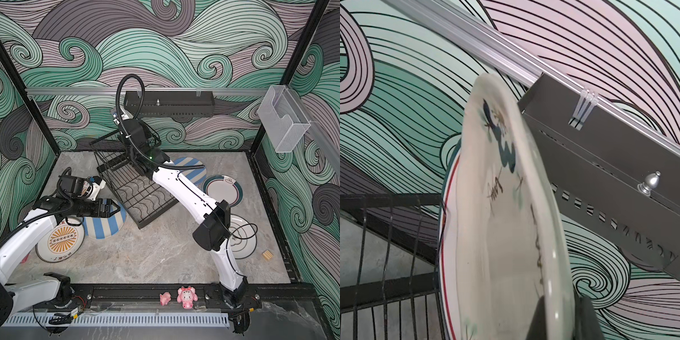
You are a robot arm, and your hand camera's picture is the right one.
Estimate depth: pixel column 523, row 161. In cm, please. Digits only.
9.1

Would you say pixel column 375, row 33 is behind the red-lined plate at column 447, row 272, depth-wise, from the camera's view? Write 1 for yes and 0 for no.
1

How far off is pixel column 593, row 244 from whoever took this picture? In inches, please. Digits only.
19.0

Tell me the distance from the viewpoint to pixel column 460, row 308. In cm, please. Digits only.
21.0

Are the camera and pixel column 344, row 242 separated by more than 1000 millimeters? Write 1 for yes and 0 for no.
0

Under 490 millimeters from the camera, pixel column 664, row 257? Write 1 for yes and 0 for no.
1

